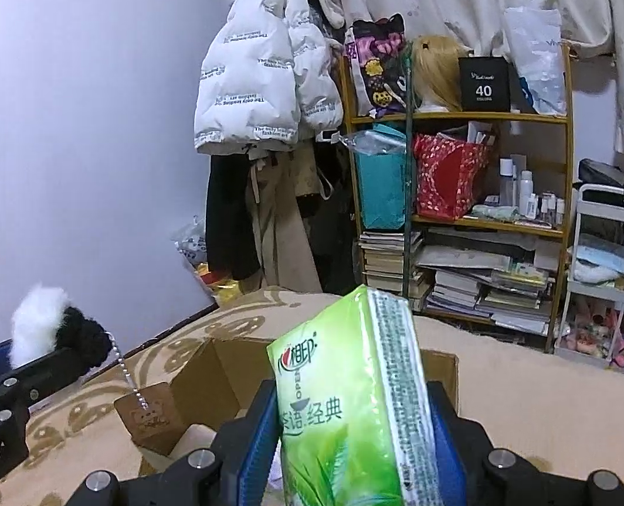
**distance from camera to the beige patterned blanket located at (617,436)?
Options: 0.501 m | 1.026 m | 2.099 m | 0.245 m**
0.245 m

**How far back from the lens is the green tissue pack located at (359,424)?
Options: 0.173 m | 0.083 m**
0.083 m

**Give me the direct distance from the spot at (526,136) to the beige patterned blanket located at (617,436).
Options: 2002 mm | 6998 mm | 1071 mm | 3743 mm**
1071 mm

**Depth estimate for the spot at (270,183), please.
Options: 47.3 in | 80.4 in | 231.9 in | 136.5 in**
47.3 in

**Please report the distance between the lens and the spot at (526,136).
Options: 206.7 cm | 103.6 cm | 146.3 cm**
103.6 cm

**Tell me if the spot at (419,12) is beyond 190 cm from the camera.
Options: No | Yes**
No

